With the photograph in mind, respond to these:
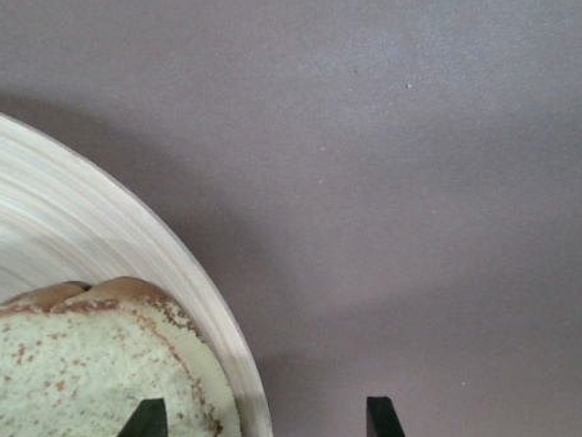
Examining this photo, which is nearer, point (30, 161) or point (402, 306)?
point (30, 161)

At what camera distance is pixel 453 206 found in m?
0.226

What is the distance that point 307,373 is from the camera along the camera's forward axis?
227 millimetres

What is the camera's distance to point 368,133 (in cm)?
21.8

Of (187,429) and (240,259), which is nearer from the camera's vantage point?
(187,429)

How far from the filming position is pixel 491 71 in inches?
8.70

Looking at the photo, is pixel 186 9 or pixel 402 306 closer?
pixel 186 9

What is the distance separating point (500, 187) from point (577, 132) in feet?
0.146

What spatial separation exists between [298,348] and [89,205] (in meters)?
0.110

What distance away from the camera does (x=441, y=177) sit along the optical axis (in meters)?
0.224

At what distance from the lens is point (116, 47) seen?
204mm

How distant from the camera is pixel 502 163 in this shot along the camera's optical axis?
0.742 feet

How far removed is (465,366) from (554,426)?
2.37 inches

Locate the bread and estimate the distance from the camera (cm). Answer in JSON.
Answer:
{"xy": [27, 402], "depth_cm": 17.2}

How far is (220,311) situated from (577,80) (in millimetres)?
189

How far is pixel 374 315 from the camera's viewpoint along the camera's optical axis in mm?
228

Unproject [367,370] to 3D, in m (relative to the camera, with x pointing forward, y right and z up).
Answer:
(0.230, 0.036, -0.071)

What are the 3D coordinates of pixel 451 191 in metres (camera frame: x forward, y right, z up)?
(0.225, 0.073, 0.012)
